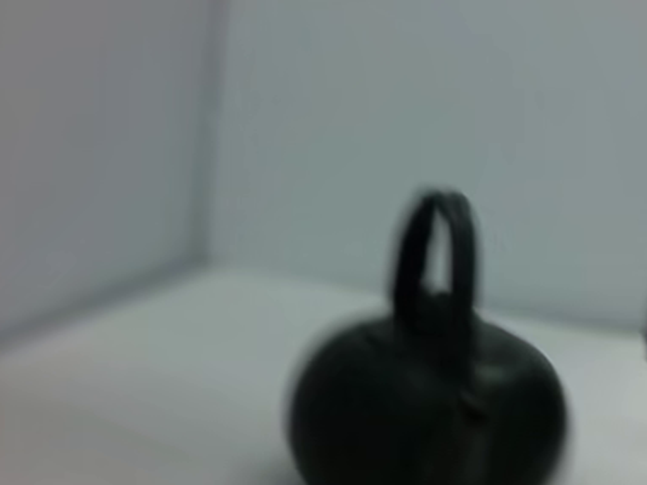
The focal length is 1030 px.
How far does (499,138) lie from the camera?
2.749 ft

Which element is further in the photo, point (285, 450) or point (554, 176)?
point (554, 176)

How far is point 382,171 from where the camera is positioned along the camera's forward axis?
0.873m

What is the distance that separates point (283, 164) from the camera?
0.900 meters

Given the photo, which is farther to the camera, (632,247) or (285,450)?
(632,247)

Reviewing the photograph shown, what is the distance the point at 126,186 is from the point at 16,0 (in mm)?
189

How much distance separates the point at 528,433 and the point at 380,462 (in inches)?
2.49

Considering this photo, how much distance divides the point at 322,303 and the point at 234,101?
0.652 feet

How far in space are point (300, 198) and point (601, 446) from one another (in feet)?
1.279

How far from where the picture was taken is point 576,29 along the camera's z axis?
31.69 inches

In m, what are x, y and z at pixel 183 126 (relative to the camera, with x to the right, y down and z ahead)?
(-0.116, -0.096, 0.859)

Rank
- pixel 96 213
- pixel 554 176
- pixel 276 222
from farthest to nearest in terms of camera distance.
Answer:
pixel 276 222 > pixel 554 176 > pixel 96 213

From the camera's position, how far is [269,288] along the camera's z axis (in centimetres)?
88.2

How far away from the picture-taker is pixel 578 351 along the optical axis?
0.773m

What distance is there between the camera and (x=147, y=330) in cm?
73.7

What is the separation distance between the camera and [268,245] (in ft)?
3.017

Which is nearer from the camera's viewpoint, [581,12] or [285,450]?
[285,450]

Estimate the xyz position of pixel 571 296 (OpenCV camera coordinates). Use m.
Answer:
(0.201, 0.044, 0.847)

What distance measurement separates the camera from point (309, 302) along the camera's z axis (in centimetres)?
84.8

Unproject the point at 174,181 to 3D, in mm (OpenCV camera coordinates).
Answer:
(-124, -51, 861)

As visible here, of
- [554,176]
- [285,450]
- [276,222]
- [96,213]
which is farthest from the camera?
[276,222]

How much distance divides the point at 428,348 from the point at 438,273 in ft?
1.403

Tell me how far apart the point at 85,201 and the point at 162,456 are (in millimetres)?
269
